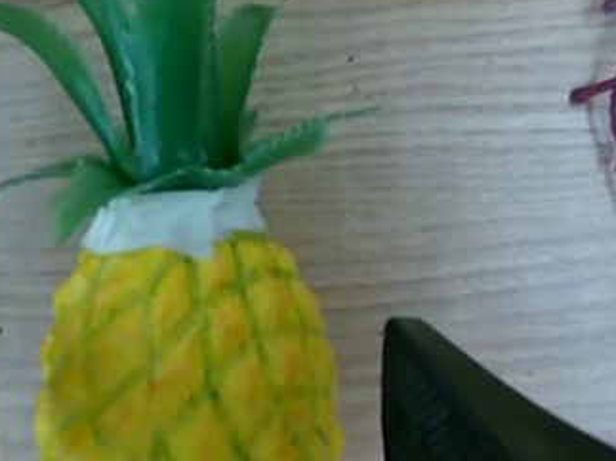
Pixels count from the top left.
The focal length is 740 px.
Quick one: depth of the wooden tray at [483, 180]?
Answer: approximately 0.178 m
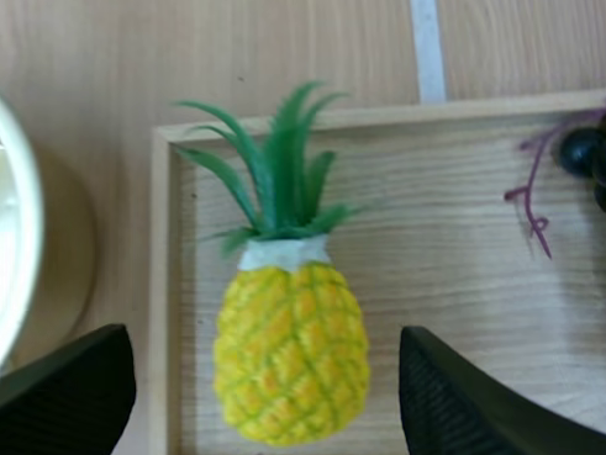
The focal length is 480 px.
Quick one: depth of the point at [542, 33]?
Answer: approximately 0.219 m
